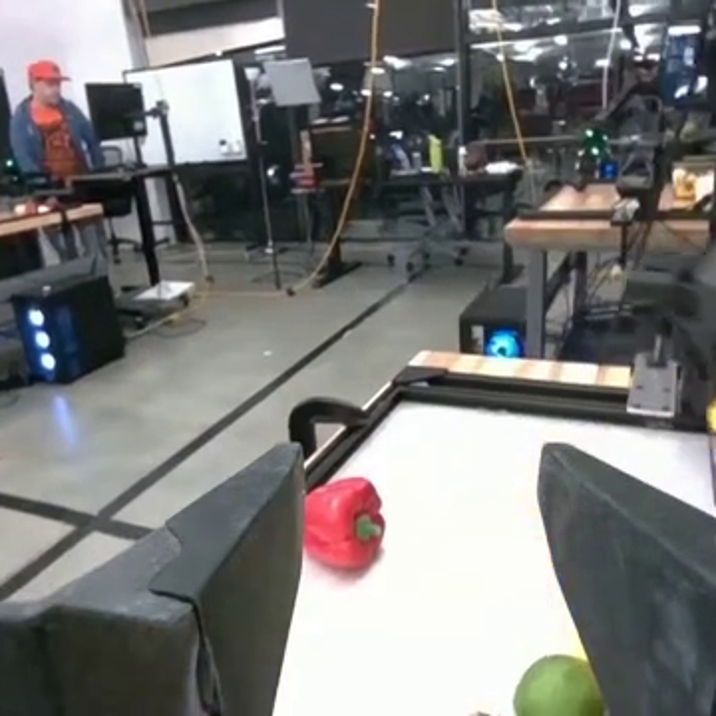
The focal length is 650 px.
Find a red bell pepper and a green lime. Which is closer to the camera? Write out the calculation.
Red bell pepper: at (345, 526), depth ≈ 52.7 cm
Green lime: at (551, 683), depth ≈ 37.1 cm
Comparison: 37.1 < 52.7
Closer: green lime
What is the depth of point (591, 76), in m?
4.120
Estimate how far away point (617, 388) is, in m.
0.796
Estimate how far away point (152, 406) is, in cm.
289.3
